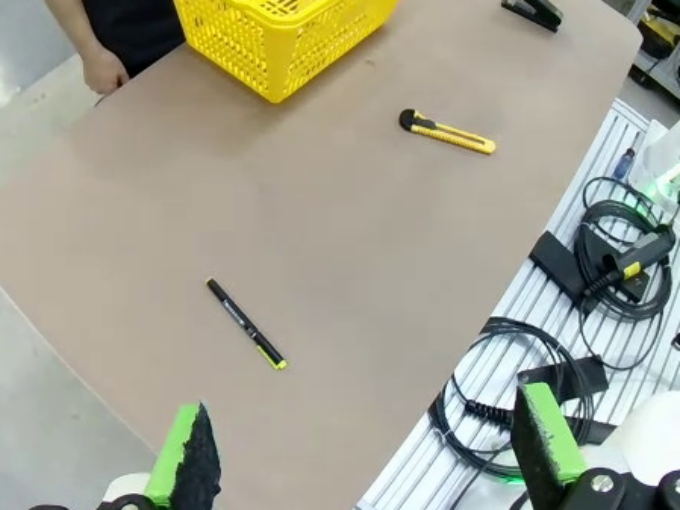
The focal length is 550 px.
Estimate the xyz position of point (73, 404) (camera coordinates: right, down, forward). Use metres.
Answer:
(-0.732, 0.419, 1.355)

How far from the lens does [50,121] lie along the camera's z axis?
1.758 m

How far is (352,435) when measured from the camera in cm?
57.2

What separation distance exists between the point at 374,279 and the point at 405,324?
2.60 inches

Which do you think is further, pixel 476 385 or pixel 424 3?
pixel 424 3

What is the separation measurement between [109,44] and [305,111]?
45.8 centimetres

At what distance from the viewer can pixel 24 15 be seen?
78.47 inches

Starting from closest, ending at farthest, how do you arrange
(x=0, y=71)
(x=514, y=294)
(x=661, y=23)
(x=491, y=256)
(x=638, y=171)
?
(x=491, y=256)
(x=514, y=294)
(x=638, y=171)
(x=0, y=71)
(x=661, y=23)

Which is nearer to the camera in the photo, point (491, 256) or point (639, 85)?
point (491, 256)

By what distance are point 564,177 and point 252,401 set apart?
548 millimetres

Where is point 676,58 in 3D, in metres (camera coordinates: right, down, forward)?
(1.540, -0.881, 2.059)

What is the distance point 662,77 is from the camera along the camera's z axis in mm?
2144

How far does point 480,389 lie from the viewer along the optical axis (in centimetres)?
76.5

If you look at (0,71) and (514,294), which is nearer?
(514,294)

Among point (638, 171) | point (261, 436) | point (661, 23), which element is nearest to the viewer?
point (261, 436)

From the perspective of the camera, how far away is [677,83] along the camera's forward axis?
2.140 meters

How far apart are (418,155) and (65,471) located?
4.032ft

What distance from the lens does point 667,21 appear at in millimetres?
2265

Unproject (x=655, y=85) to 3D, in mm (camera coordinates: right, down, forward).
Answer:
(1568, -826, 2320)

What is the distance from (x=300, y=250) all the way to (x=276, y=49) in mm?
244

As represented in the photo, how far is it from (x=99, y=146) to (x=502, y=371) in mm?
658

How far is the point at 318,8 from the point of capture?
58.5 cm

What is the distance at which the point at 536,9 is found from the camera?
0.912 metres
